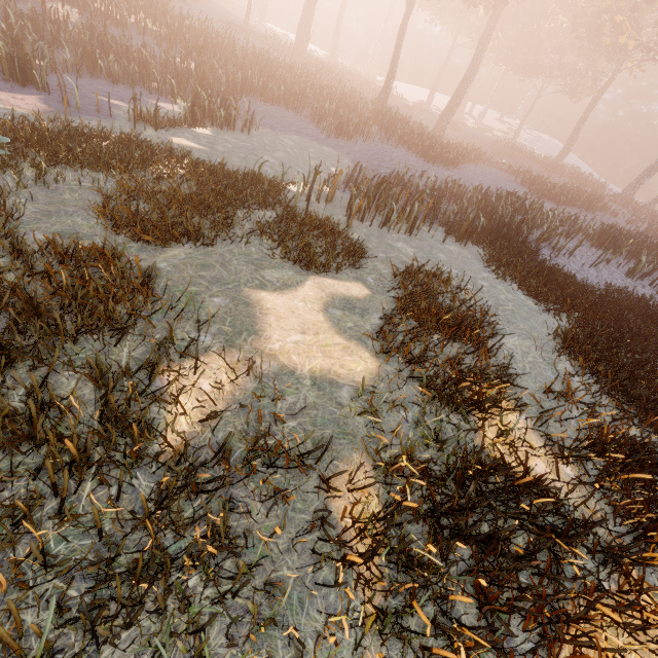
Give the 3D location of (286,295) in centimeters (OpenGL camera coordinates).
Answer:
(-76, 60, -586)

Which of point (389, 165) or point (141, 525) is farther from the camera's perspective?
point (389, 165)

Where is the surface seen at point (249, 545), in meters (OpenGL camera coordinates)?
(-0.69, -1.89, -2.87)

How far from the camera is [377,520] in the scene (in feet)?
10.1

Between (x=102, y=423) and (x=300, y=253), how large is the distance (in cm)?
436

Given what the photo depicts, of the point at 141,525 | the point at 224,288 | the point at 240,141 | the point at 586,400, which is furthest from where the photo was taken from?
the point at 240,141

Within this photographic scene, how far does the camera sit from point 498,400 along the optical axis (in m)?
4.81

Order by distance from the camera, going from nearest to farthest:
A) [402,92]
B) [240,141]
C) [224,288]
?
[224,288], [240,141], [402,92]

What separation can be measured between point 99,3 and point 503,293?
26141 millimetres

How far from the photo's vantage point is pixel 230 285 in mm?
5637

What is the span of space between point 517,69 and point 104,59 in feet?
181

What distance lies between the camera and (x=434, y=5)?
4212 cm

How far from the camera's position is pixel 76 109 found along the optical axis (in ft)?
34.0

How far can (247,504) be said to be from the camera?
3.12 meters

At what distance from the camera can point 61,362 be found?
3576mm

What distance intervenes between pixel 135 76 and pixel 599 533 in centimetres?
2188

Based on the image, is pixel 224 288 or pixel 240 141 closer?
pixel 224 288

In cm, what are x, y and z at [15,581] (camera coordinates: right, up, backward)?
(-221, -178, -232)

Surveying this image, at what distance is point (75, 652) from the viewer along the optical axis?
7.06ft

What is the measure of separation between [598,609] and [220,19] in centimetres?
4452

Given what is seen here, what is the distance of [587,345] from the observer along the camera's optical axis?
7000mm

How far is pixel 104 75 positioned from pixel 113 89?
1.69 meters
